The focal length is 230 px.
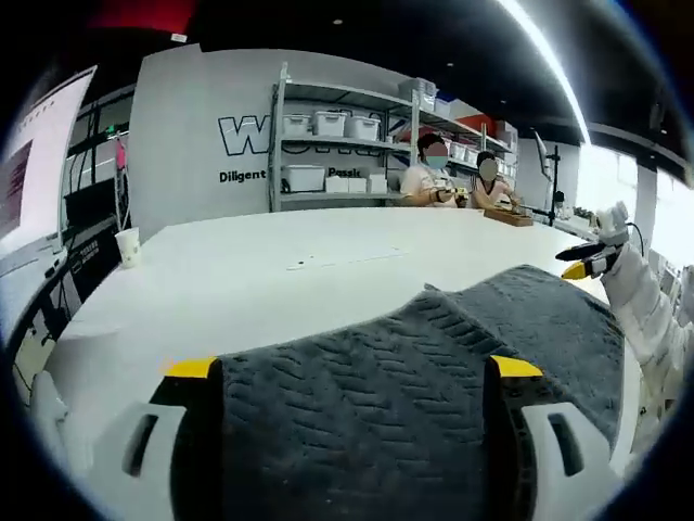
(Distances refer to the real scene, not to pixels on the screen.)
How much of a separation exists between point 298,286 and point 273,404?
21.5 centimetres

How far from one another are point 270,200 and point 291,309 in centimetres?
238.3

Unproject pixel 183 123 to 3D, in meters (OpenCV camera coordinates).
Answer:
(-1.793, -1.455, 1.629)

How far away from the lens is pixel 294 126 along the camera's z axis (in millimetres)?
1897

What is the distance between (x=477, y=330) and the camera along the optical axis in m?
0.221

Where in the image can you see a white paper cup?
[128,246]

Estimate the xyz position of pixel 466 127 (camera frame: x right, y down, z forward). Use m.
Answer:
(1.739, -1.979, 2.713)

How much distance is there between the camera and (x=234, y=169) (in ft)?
7.096

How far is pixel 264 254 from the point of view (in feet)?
1.533

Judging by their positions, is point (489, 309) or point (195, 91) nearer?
point (489, 309)

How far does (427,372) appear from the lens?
188 mm

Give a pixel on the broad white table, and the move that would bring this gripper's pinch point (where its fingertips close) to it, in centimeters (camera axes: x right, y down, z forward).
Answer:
[293,271], offset (-9.9, -2.8, 26.8)

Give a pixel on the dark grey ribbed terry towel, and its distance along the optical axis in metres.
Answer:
[434,369], 0.191 metres

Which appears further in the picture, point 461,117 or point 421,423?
point 461,117

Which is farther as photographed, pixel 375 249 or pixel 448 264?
pixel 375 249

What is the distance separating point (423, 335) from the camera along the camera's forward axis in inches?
9.44

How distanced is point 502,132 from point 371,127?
12.143 ft

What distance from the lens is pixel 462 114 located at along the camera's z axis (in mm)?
3411

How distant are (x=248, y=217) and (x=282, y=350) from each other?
746mm

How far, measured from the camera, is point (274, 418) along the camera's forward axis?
136mm
